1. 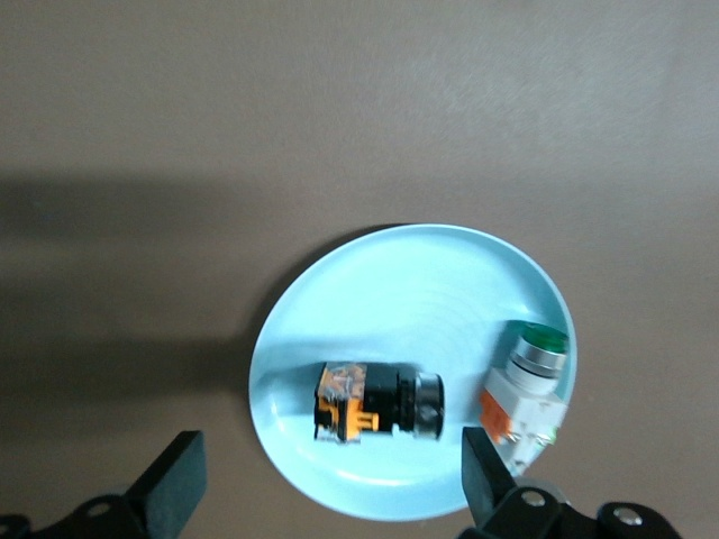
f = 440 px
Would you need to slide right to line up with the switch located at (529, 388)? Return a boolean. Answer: True
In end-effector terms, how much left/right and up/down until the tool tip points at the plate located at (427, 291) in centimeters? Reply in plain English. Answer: The horizontal and vertical correction to target the plate located at (427, 291) is 4.6 cm right and 4.6 cm up.
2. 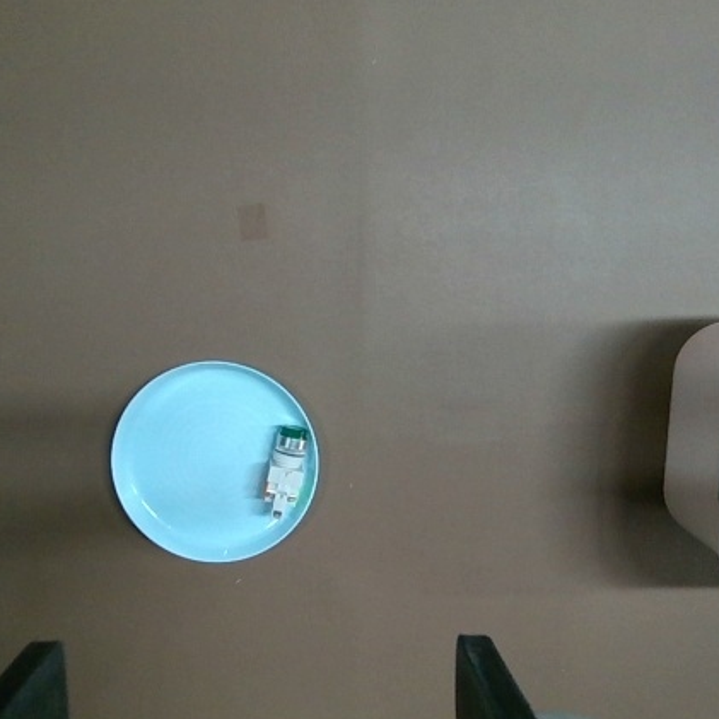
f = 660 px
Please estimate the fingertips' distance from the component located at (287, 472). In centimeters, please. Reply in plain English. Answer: Distance from the fingertips to the component located at (287, 472): 41.0 cm.
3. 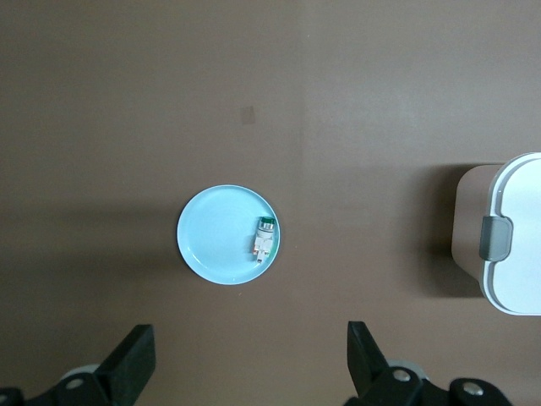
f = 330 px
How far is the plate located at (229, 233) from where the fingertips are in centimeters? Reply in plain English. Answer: The plate located at (229, 233) is located 44.3 cm from the end effector's fingertips.
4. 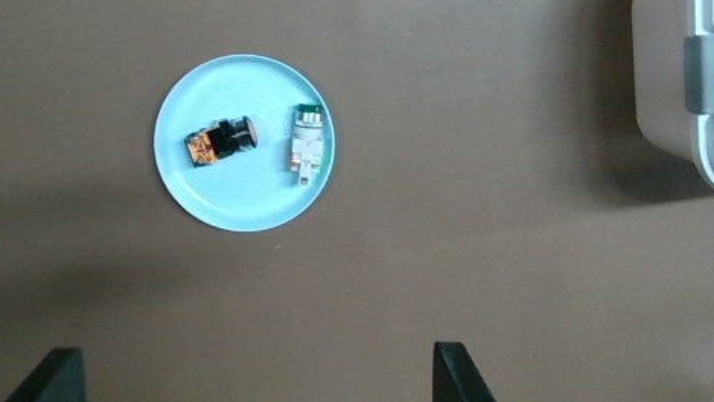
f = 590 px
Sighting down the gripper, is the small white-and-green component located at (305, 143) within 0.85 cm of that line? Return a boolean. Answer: False
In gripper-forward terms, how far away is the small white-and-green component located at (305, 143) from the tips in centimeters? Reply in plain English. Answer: Counting only the direction the gripper points, the small white-and-green component located at (305, 143) is ahead of the jaw tips by 42.8 cm.
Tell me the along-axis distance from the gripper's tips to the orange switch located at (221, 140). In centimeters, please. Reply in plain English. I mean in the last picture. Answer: Ignoring sideways offset, the orange switch located at (221, 140) is ahead of the fingertips along the gripper's axis by 43.0 cm.
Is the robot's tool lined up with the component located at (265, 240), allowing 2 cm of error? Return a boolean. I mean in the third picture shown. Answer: False
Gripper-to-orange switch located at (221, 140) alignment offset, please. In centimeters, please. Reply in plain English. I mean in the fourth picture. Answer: To center the orange switch located at (221, 140) on the tool axis, the gripper moves 7.0 cm left and 1.9 cm up.
